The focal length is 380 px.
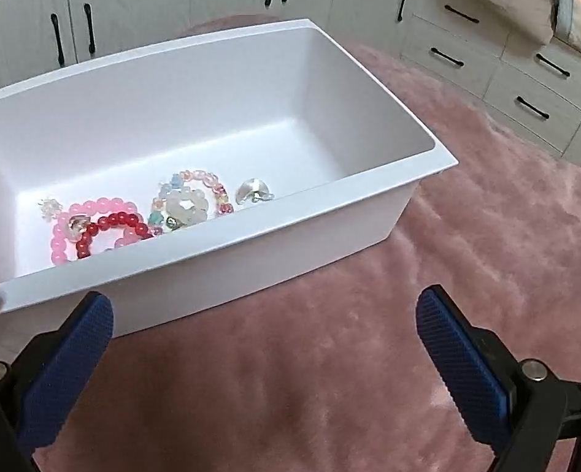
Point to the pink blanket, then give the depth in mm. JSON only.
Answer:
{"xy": [511, 265], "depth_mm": 277}

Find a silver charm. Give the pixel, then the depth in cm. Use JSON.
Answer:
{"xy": [254, 192], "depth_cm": 29.7}

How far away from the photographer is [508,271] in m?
0.274

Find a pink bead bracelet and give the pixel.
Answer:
(57,235)

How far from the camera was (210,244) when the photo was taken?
15.7 cm

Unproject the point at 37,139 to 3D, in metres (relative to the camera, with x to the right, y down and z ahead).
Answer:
(-0.200, -0.070, 0.242)

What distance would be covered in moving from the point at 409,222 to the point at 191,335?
7.38 inches

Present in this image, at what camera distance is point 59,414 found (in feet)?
0.230

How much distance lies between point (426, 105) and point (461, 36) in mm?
1025

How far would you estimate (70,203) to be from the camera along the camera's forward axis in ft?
0.883

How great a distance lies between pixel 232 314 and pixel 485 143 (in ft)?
1.004

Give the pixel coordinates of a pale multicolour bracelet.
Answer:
(192, 197)

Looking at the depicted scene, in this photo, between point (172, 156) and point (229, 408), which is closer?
point (229, 408)

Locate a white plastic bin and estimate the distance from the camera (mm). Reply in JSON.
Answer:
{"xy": [254, 258], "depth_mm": 205}

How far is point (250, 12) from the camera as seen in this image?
1079 millimetres

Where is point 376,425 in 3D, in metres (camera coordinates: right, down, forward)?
(0.054, 0.119, 0.210)

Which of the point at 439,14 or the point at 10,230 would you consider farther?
the point at 439,14

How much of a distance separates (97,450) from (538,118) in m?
1.439

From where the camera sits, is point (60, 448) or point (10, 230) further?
point (10, 230)

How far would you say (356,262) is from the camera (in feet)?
0.908

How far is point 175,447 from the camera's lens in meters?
0.184

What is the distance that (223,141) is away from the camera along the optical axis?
13.07 inches

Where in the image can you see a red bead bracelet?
(109,225)
